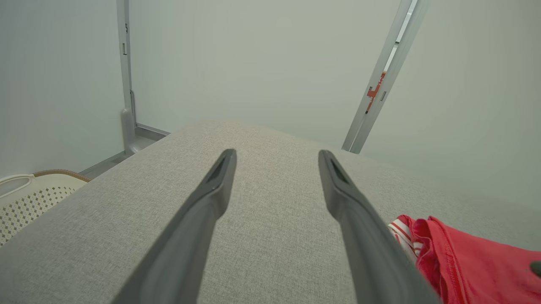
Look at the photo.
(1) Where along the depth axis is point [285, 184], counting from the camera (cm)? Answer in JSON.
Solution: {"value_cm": 34.3}
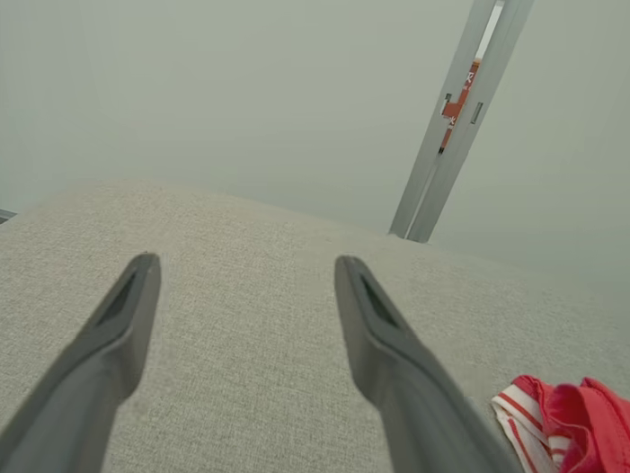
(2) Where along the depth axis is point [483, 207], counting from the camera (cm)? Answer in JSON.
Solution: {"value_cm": 85.5}
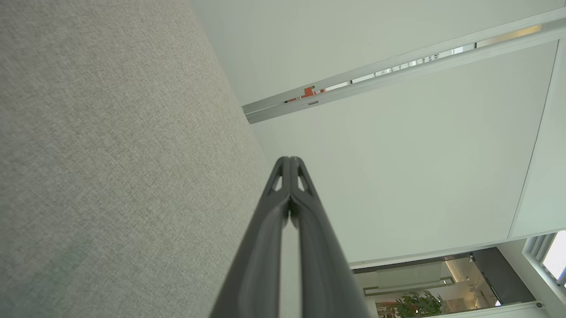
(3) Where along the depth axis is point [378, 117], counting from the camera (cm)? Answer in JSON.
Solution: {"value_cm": 74.5}
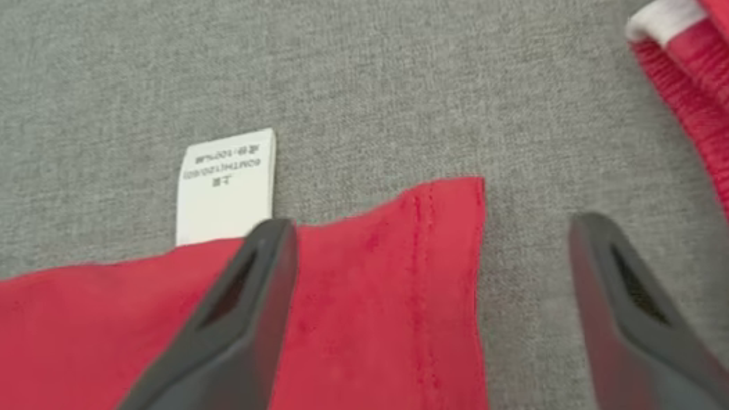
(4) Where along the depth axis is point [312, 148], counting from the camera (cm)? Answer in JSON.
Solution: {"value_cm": 18.7}
